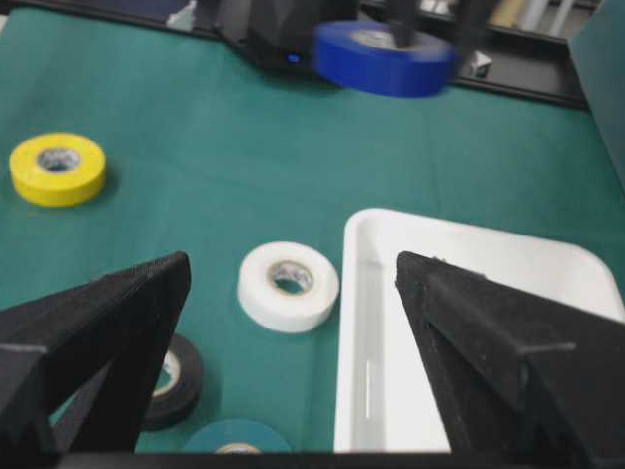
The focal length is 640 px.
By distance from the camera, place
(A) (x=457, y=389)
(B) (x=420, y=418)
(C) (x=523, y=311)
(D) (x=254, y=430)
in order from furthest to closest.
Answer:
1. (B) (x=420, y=418)
2. (D) (x=254, y=430)
3. (A) (x=457, y=389)
4. (C) (x=523, y=311)

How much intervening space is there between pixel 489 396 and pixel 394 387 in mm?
333

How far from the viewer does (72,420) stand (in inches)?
4.67

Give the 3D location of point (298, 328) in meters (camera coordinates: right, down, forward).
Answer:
(-0.010, 0.068, 0.460)

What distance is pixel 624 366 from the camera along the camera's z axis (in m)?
0.082

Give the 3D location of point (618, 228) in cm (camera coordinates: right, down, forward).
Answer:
(29.9, -0.6, 62.9)

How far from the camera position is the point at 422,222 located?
515mm

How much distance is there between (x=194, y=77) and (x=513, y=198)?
35.4 cm

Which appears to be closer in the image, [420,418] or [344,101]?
[420,418]

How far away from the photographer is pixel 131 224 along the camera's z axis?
0.514 metres

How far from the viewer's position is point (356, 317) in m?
0.439

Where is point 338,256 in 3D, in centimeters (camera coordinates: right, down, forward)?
(2.2, 1.8, 52.8)

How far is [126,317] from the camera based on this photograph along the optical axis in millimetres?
113

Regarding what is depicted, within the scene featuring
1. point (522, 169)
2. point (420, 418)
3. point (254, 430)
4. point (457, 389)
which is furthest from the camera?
point (522, 169)

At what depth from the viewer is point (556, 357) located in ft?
0.279

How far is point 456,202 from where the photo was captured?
612mm

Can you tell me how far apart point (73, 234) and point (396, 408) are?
276mm

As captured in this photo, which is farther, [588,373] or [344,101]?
[344,101]

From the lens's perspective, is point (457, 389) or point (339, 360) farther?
point (339, 360)

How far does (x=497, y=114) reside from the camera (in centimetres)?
74.7

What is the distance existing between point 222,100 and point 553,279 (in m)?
0.367

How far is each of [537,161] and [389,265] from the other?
0.856 feet

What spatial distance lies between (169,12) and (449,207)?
43.1 cm
